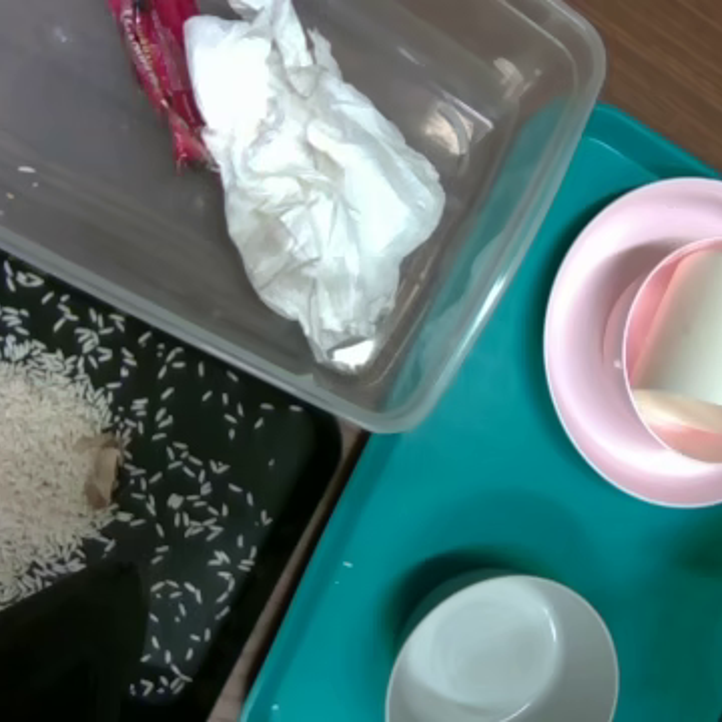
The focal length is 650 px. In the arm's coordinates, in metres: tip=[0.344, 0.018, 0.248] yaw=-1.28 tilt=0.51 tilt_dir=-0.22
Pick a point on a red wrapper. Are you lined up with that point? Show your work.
Red wrapper: at (165, 53)
Where the gripper would land: (328, 418)
Offset right in the image ≈ -0.074 m
Offset up in the image ≈ 0.161 m
Image right, in the arm's axes = (cos(yaw), sin(yaw)) = (cos(-1.28), sin(-1.28)) = (0.287, -0.958)
Image up, in the arm's axes = (-sin(yaw), cos(yaw)) = (0.958, 0.287)
Move = offset right × image right + offset up × image up = -0.074 × (0.287, -0.958) + 0.161 × (0.958, 0.287) = (0.133, 0.117) m
New position = tip + move = (0.344, 0.018) + (0.133, 0.117) = (0.477, 0.135) m
Length of the move = √(0.133² + 0.117²) = 0.177 m
Lined up (within 0.02 m)? 0.177 ≥ 0.02, so no
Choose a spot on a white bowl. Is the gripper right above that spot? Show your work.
White bowl: at (508, 658)
Where the gripper would land: (328, 418)
Offset right in the image ≈ 0.100 m
Offset up in the image ≈ -0.139 m
Image right, in the arm's axes = (cos(yaw), sin(yaw)) = (cos(-1.28), sin(-1.28)) = (0.287, -0.958)
Image up, in the arm's axes = (-sin(yaw), cos(yaw)) = (0.958, 0.287)
Move = offset right × image right + offset up × image up = 0.100 × (0.287, -0.958) + (-0.139) × (0.958, 0.287) = (-0.104, -0.136) m
New position = tip + move = (0.344, 0.018) + (-0.104, -0.136) = (0.240, -0.118) m
Length of the move = √((-0.104)² + (-0.136)²) = 0.171 m
Lined up (within 0.02 m)? 0.171 ≥ 0.02, so no
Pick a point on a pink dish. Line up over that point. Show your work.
Pink dish: at (678, 211)
Where the gripper would land: (328, 418)
Offset right in the image ≈ 0.197 m
Offset up in the image ≈ 0.118 m
Image right, in the arm's axes = (cos(yaw), sin(yaw)) = (cos(-1.28), sin(-1.28)) = (0.287, -0.958)
Image up, in the arm's axes = (-sin(yaw), cos(yaw)) = (0.958, 0.287)
Move = offset right × image right + offset up × image up = 0.197 × (0.287, -0.958) + 0.118 × (0.958, 0.287) = (0.170, -0.155) m
New position = tip + move = (0.344, 0.018) + (0.170, -0.155) = (0.514, -0.137) m
Length of the move = √(0.170² + (-0.155)²) = 0.230 m
Lined up before moving (within 0.02 m)? 0.230 ≥ 0.02, so no
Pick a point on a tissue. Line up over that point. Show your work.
Tissue: at (333, 193)
Where the gripper would land: (328, 418)
Offset right in the image ≈ -0.002 m
Offset up in the image ≈ 0.106 m
Image right, in the arm's axes = (cos(yaw), sin(yaw)) = (cos(-1.28), sin(-1.28)) = (0.287, -0.958)
Image up, in the arm's axes = (-sin(yaw), cos(yaw)) = (0.958, 0.287)
Move = offset right × image right + offset up × image up = -0.002 × (0.287, -0.958) + 0.106 × (0.958, 0.287) = (0.101, 0.032) m
New position = tip + move = (0.344, 0.018) + (0.101, 0.032) = (0.445, 0.050) m
Length of the move = √(0.101² + 0.032²) = 0.106 m
Lined up before moving (within 0.02 m)? 0.106 ≥ 0.02, so no
